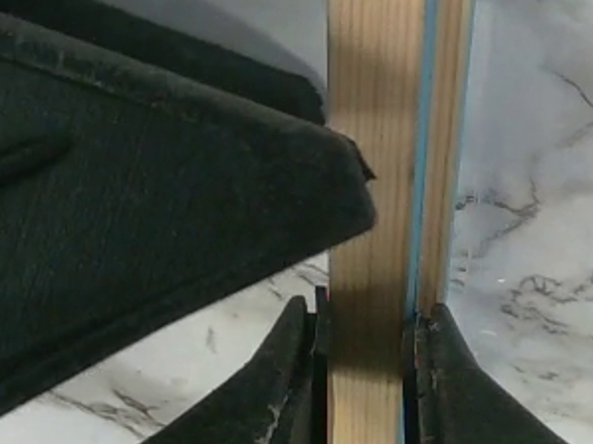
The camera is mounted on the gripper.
In this image, the depth of pixel column 217, row 328 is roughly 24.6 cm.
As for pixel column 80, row 90 and pixel column 336, row 119, the farther away is pixel column 336, row 119.
Pixel column 217, row 328 and pixel column 80, row 90 sit about 16.4 cm from each other.
